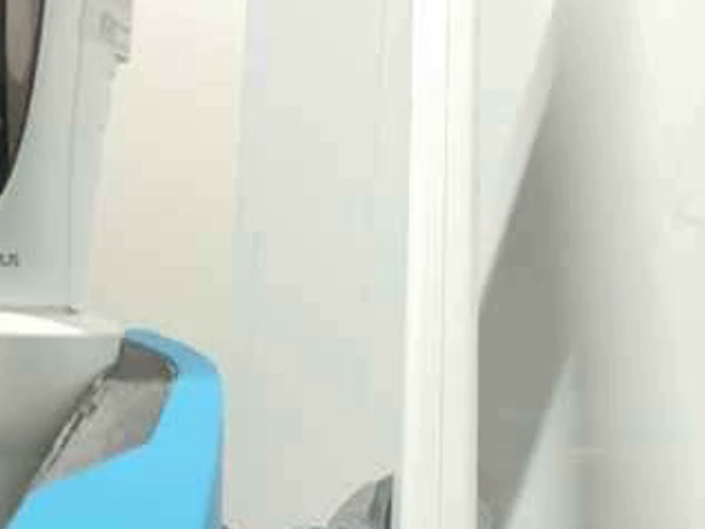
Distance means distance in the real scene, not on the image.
Measured point to point, point (x=61, y=65) and point (x=138, y=165) are 100.4 centimeters apart.
The camera is separated from point (x=61, y=65) by 11.6 centimeters.
In the real scene, point (x=43, y=312) and point (x=416, y=176) are separated by 17.3 centimeters, point to point.
Measured from the camera, point (x=416, y=176) is 28.3 centimeters away.
